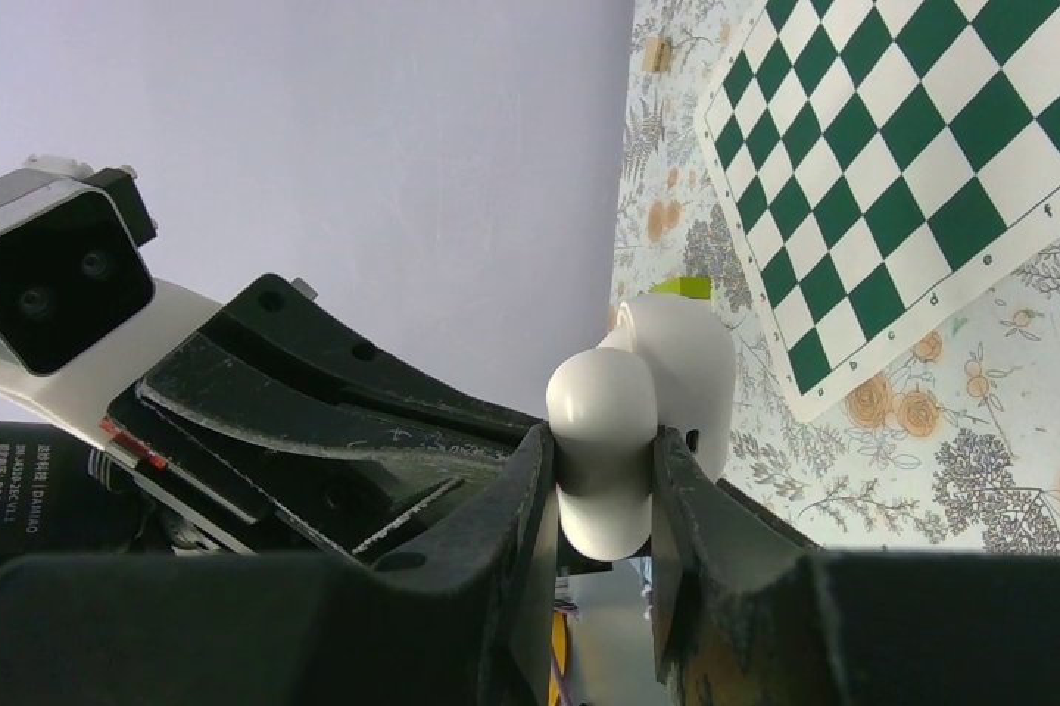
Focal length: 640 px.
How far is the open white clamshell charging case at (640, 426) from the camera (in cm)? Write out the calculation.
Actual size ≈ 5.9 cm
Opposite edges: (640, 296), (640, 546)
Apparent size = 546 - 296 = 250 px
Depth = focal length * actual size / apparent size = 640 * 5.9 / 250 = 15.1 cm
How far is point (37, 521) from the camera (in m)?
0.204
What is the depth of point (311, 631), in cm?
3.5
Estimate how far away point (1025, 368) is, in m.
0.310
